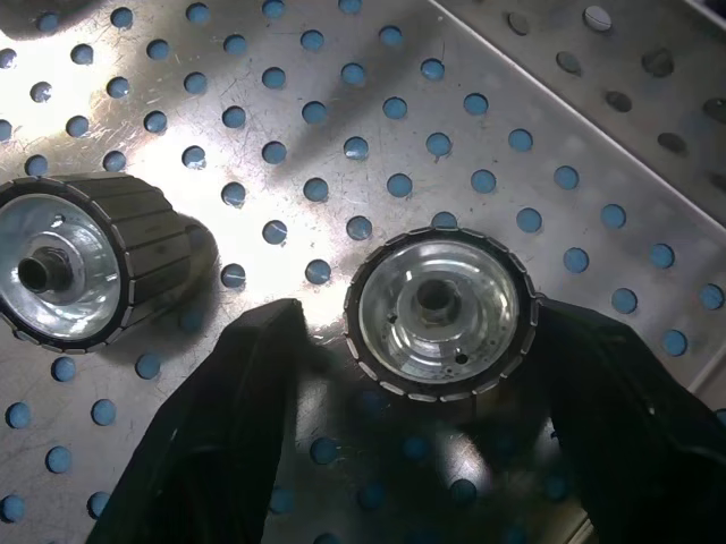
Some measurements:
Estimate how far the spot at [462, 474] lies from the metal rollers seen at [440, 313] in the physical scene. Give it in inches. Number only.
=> 1.5
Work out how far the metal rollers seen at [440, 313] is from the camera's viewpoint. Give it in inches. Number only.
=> 3.7
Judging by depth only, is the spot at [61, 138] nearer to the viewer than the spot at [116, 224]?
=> no
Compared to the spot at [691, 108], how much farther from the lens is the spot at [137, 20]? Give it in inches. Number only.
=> 1.0
